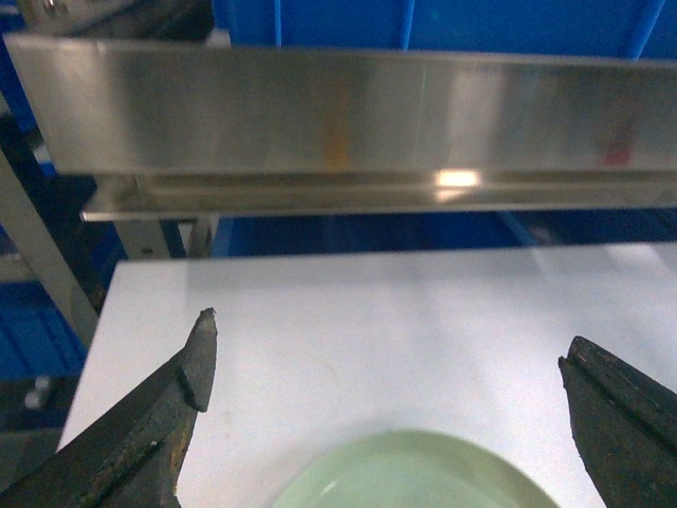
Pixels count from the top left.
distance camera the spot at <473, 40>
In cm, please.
23.5 centimeters
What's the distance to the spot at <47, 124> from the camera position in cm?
22.5 centimeters
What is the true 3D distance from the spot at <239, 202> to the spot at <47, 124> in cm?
11.0 centimeters
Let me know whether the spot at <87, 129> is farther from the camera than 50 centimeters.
no
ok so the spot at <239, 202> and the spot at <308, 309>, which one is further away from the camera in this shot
the spot at <308, 309>
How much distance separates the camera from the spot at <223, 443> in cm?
25.3 centimeters
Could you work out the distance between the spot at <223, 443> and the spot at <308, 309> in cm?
11.3 centimeters
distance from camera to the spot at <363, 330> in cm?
31.9 centimeters
